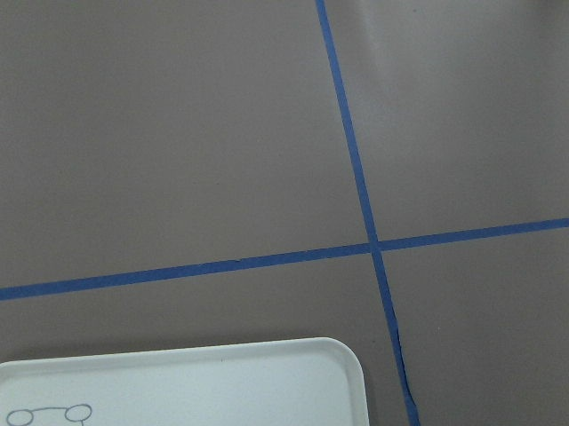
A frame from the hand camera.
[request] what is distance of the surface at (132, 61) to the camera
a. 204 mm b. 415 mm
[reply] b
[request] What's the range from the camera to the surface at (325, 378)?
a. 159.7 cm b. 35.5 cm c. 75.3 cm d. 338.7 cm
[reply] b
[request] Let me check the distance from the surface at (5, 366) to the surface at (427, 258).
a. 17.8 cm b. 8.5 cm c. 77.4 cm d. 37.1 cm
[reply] d
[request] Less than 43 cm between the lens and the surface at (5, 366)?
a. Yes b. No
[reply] a
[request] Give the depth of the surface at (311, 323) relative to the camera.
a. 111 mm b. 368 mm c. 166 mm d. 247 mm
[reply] b
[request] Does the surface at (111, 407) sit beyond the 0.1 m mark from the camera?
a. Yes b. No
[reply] a
